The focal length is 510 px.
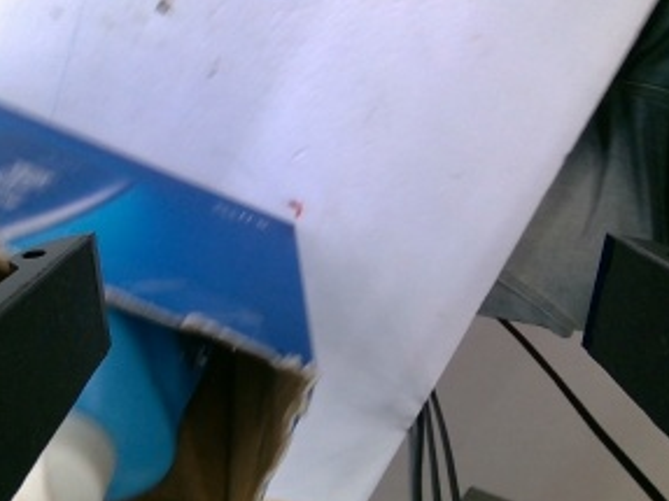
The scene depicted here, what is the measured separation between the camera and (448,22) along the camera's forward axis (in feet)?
0.950

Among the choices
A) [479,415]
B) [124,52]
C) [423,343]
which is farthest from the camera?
[479,415]

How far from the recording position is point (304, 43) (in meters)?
0.282

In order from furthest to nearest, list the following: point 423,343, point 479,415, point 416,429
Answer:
point 479,415 > point 416,429 > point 423,343

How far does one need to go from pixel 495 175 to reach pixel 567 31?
91 mm

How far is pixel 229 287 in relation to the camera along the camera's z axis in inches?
7.54

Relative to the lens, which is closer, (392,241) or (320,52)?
(320,52)

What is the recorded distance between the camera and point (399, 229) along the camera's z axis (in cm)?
32.8

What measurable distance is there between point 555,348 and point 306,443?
3.080ft

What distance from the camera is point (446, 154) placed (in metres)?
0.315

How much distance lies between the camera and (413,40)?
29.0 centimetres

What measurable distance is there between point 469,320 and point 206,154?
20.8 cm

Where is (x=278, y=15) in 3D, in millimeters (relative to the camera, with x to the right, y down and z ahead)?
(-31, -130, 275)

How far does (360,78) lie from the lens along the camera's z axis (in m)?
0.293

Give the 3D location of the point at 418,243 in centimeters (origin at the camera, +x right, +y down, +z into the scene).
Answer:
(5.4, -0.5, 33.3)

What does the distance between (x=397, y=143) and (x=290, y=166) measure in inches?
2.62

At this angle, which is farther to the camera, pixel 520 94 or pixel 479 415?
pixel 479 415

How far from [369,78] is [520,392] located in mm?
1060

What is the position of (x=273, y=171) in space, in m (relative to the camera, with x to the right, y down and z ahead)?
(-0.037, -0.048, 0.304)

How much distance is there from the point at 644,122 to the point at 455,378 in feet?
2.628

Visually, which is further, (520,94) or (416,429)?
(416,429)

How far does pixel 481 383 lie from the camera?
115.4cm

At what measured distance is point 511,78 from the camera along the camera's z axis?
0.305 metres
